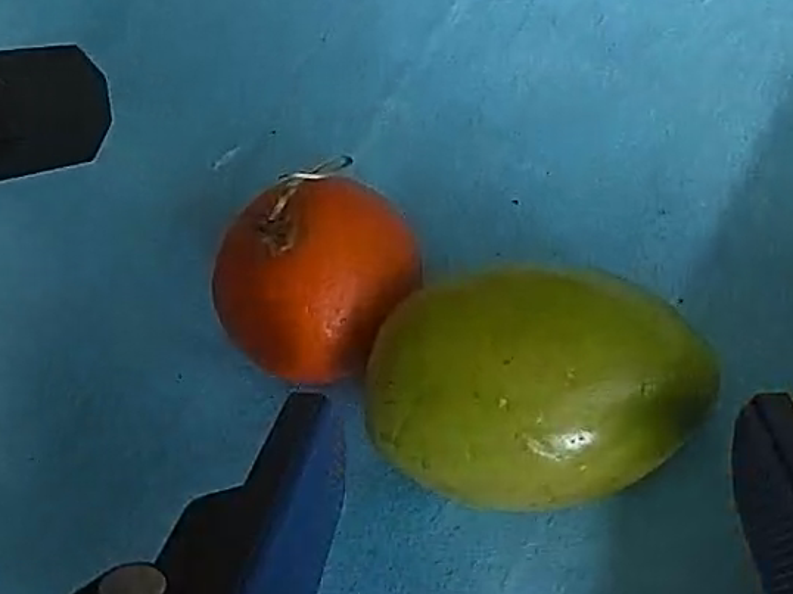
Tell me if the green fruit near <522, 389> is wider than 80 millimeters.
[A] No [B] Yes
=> [A]
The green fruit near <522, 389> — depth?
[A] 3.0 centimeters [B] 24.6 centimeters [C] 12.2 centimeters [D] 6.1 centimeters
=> [C]
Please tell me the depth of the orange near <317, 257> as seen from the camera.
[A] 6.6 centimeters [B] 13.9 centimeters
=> [B]
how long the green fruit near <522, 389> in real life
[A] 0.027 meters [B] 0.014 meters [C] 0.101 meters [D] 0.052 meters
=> [D]
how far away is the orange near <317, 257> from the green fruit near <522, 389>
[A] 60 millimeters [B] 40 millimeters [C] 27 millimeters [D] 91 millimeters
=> [B]
